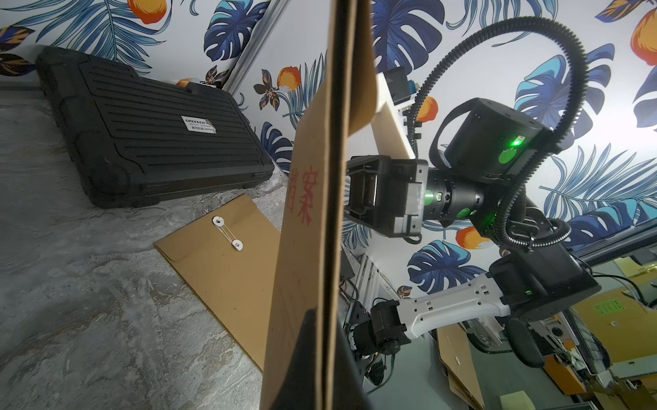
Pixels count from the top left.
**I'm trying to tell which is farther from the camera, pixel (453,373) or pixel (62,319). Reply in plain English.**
Ranking pixel (453,373) and pixel (62,319) by depth, the farther comes out as pixel (453,373).

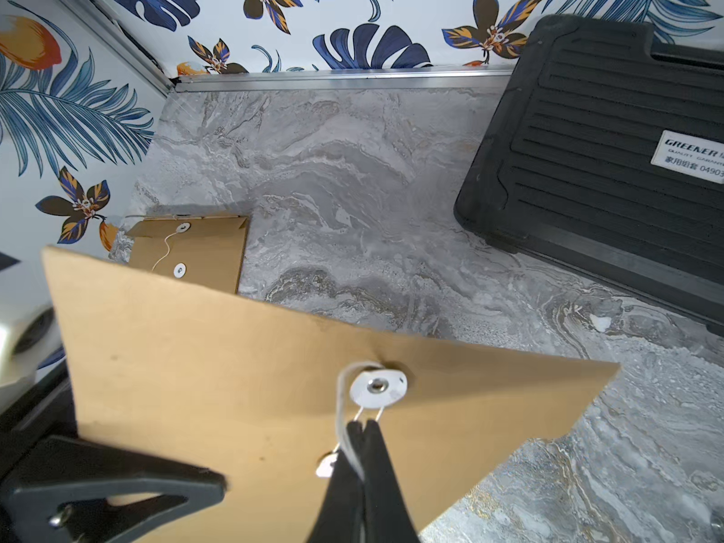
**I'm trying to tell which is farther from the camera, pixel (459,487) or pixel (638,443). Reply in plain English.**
Ranking pixel (459,487) and pixel (638,443) by depth, the farther comes out as pixel (638,443).

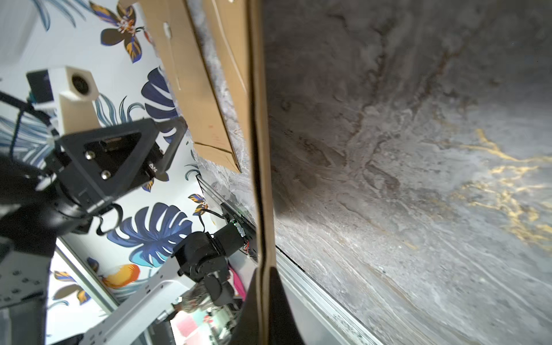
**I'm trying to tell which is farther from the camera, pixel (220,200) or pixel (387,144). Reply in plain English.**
Ranking pixel (220,200) and pixel (387,144) by depth, the farther comes out as pixel (220,200).

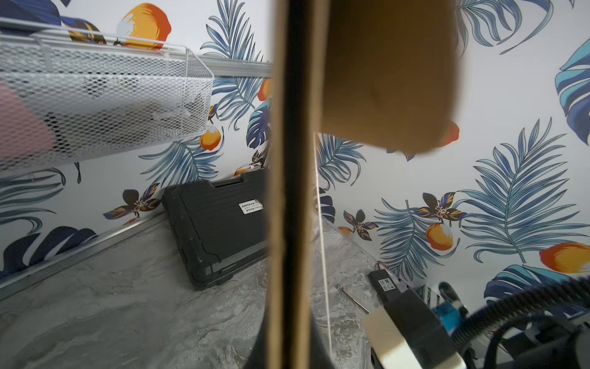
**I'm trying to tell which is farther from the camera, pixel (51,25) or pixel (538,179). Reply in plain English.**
Ranking pixel (51,25) and pixel (538,179) by depth, the farther comes out as pixel (538,179).

